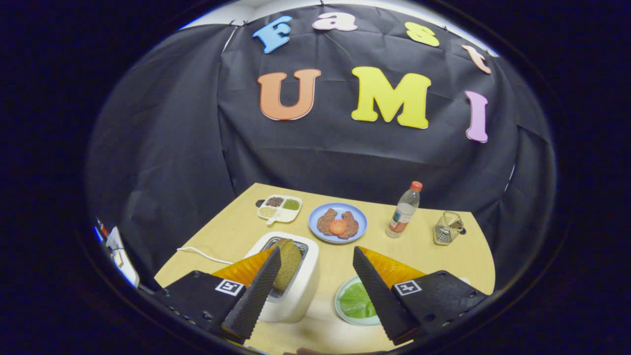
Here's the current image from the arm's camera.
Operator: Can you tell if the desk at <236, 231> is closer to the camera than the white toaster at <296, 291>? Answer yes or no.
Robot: no
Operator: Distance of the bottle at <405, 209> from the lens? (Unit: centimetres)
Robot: 40.7 centimetres
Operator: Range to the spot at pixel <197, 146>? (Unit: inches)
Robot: 24.1 inches
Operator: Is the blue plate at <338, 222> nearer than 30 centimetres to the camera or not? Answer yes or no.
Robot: no
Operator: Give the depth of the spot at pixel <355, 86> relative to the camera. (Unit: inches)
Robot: 22.1 inches
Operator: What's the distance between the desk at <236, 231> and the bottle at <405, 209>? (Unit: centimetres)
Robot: 53.8 centimetres
